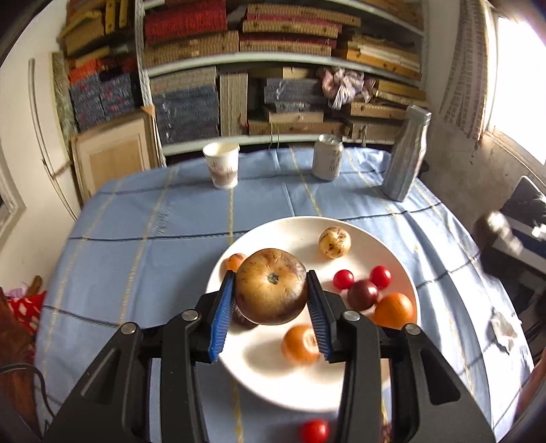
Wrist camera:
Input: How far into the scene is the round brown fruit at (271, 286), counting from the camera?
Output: About 102 mm.
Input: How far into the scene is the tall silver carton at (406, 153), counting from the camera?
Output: About 340 mm.
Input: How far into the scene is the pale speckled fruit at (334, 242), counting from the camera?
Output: About 263 mm.
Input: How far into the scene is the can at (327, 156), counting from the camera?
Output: About 411 mm.
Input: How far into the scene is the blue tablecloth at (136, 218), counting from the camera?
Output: About 359 mm.
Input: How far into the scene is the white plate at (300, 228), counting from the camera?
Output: About 306 mm.
